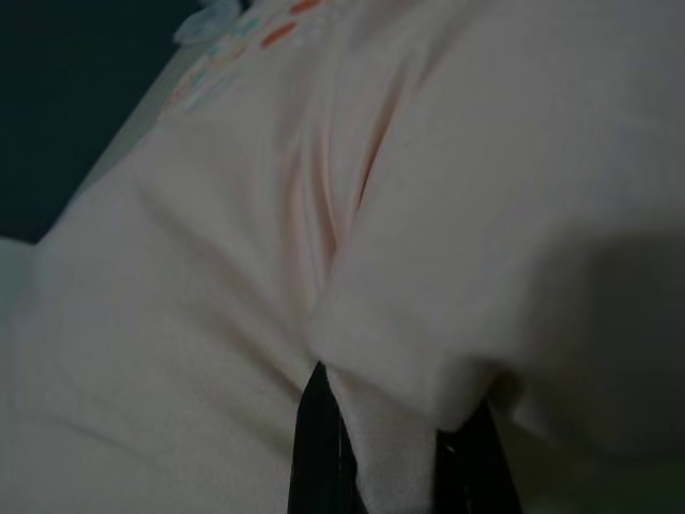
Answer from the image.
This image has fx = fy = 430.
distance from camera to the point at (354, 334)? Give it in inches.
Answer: 2.8 in
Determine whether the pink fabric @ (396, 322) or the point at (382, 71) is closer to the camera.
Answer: The pink fabric @ (396, 322)
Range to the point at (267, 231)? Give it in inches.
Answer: 5.0 in
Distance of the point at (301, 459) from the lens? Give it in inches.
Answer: 2.6 in
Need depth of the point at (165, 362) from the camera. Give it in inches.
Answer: 4.7 in
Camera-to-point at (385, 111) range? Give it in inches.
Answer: 4.3 in
